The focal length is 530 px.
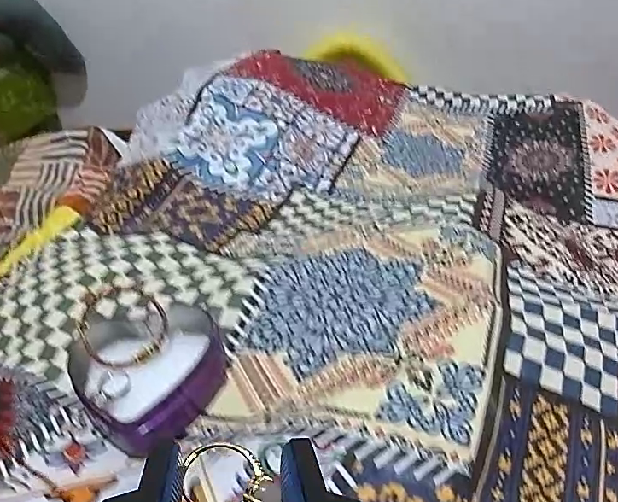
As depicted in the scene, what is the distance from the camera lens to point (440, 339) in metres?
0.300

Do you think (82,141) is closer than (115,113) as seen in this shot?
Yes

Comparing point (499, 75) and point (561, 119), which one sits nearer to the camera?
point (561, 119)

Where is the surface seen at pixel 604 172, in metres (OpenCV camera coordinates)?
(0.383, -0.111, 0.600)

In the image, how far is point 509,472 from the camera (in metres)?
0.237

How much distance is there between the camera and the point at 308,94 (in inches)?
28.47

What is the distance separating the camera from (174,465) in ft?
0.328

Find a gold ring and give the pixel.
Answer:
(231,481)

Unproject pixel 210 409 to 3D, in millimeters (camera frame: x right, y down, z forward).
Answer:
(-59, 96, 305)

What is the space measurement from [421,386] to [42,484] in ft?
0.727

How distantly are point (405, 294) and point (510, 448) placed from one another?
0.138 metres

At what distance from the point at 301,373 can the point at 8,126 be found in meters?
1.561

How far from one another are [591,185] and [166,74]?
1.344 meters

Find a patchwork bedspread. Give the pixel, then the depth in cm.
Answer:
(564, 307), 33.2 cm

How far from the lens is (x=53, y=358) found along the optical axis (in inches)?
13.43

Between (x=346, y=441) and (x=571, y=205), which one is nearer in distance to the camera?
(x=346, y=441)

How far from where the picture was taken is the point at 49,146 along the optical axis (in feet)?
3.463

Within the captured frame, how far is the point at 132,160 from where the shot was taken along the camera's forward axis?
65.1 centimetres

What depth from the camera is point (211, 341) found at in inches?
12.15
